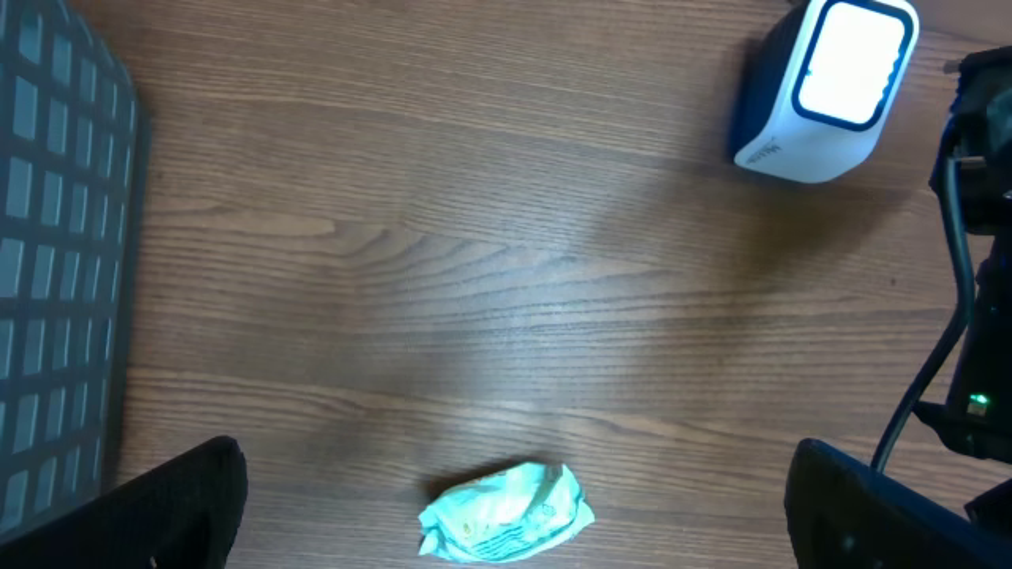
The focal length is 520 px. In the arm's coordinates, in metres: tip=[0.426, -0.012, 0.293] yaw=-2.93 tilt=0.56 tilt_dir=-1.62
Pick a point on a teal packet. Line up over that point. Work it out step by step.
Teal packet: at (503, 516)
Going straight down, the gripper lands at: (443, 362)
Offset right in the picture ≈ 0.041 m
Offset up in the picture ≈ -0.101 m
Picture right, in the arm's axes = (cos(yaw), sin(yaw)) = (cos(-2.93), sin(-2.93)) = (-0.978, -0.210)
Picture up, in the arm's axes = (-sin(yaw), cos(yaw)) = (0.210, -0.978)
Move = offset right × picture right + offset up × picture up = 0.041 × (-0.978, -0.210) + (-0.101) × (0.210, -0.978) = (-0.061, 0.090) m
Target = tip + move = (0.426, -0.012) + (-0.061, 0.090) = (0.365, 0.078) m
Length of the move = √((-0.061)² + 0.090²) = 0.109 m
Lined up before the move (within 0.02 m)? 0.109 ≥ 0.02, so no
